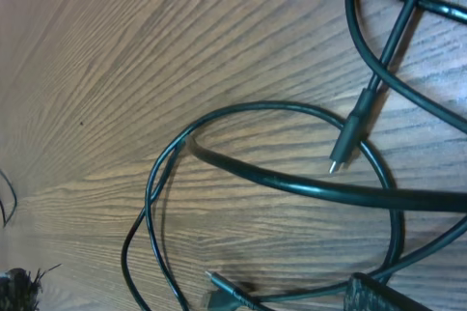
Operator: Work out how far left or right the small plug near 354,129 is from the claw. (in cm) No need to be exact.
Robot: Around 7 centimeters to the right.
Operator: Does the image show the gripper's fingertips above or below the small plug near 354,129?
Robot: In the image, the gripper's fingertips are below the small plug near 354,129.
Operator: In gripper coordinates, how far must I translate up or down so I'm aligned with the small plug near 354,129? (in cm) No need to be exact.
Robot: Shift 3 centimeters up.
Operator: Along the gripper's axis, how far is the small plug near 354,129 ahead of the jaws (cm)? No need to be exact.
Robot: 6 centimeters in the pointing direction.
